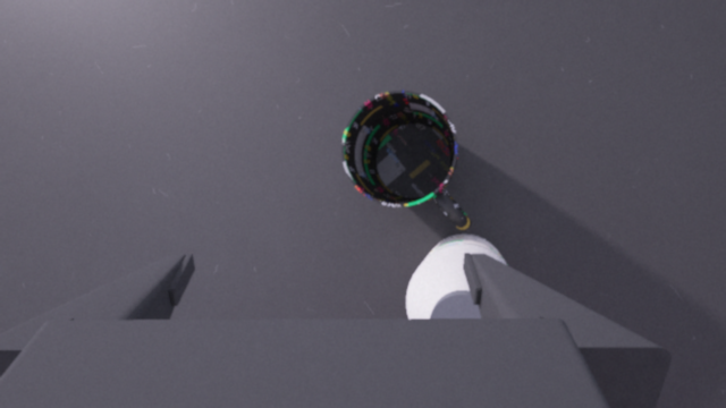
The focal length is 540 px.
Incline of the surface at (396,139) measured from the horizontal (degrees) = 0
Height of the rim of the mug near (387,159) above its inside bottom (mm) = 94
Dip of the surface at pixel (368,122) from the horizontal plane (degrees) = 88
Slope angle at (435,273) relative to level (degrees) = 65
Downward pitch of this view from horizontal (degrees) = 79
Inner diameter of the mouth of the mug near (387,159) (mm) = 71
